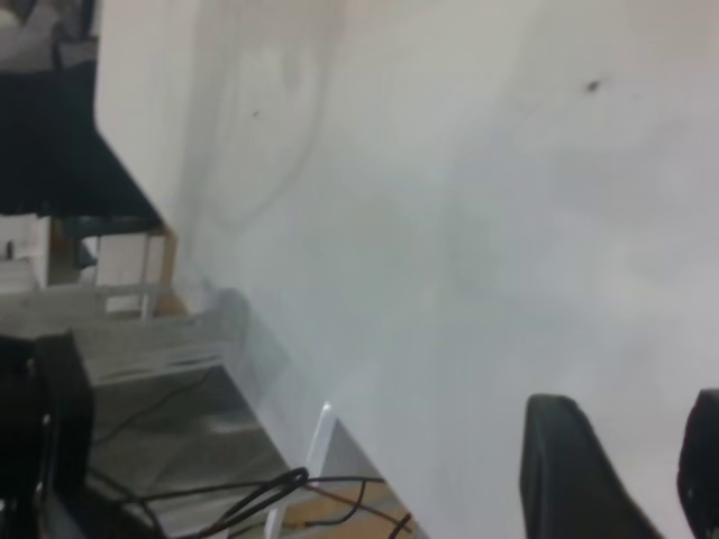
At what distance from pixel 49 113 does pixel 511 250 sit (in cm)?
132.3

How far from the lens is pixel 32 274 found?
253.6 cm

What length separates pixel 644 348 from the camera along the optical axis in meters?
0.257

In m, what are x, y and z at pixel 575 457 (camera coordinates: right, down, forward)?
(0.032, 0.027, 0.100)

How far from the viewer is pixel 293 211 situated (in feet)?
1.518

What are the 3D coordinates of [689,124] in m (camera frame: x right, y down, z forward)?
(0.116, -0.052, 0.239)

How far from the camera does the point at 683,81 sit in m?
0.239

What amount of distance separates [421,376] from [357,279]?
2.97 inches

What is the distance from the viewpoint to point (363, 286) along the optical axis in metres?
0.402

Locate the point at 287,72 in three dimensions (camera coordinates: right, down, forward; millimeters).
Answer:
(-44, -136, 460)

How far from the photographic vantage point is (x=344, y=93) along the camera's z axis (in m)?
0.406

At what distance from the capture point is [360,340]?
0.406m

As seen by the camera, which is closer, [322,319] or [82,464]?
[322,319]

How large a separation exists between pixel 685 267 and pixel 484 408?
0.119 meters

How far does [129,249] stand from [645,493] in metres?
2.338

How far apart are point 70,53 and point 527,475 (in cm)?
150.2

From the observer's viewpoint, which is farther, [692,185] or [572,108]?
[572,108]

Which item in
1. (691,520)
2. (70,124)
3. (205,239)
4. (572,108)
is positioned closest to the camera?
(691,520)

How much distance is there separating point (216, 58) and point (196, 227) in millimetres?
144

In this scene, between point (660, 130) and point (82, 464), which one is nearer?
point (660, 130)

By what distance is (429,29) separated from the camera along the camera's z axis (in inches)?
13.53

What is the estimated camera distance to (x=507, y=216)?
1.011 feet

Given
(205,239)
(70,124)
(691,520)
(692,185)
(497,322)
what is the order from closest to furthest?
(691,520)
(692,185)
(497,322)
(205,239)
(70,124)
